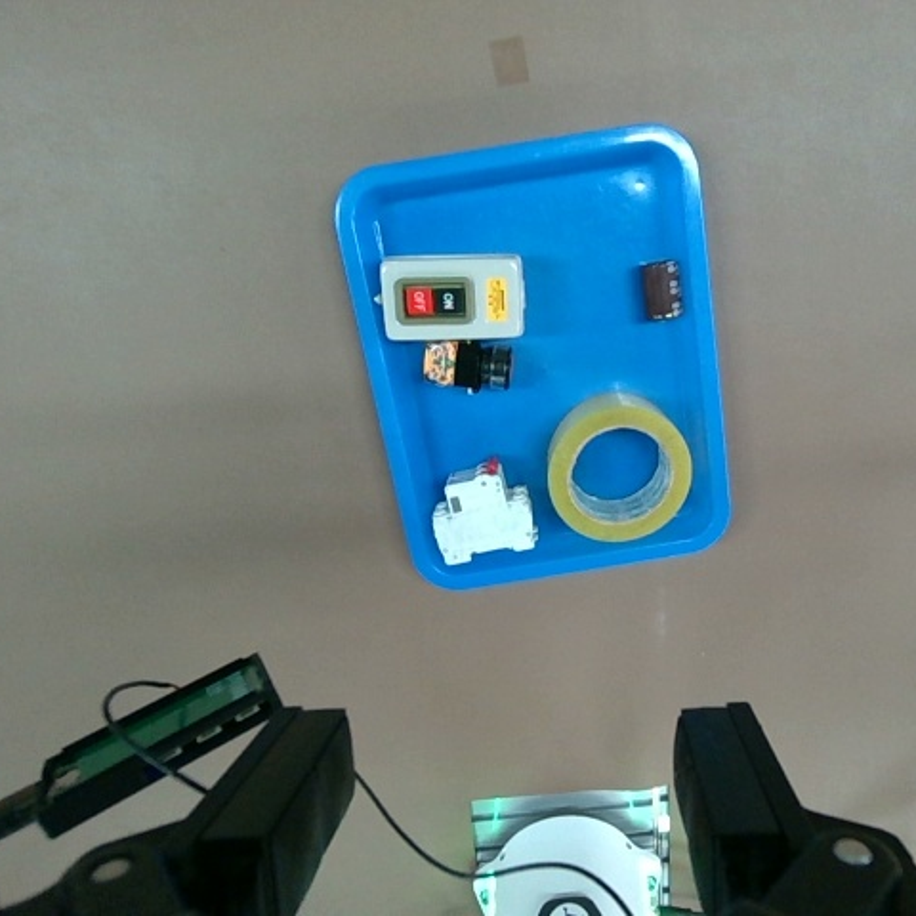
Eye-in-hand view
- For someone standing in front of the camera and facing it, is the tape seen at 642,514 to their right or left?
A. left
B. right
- A.
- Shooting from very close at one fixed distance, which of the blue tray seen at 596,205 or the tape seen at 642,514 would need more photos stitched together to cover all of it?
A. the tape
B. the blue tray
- B.
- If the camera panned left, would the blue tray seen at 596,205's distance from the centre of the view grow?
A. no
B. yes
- B.
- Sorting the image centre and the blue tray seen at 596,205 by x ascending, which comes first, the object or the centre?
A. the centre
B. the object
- A.
